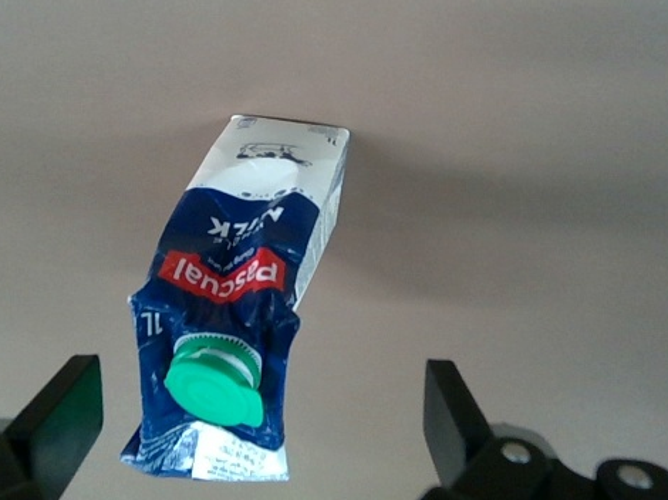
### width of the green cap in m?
It's about 0.031 meters across.

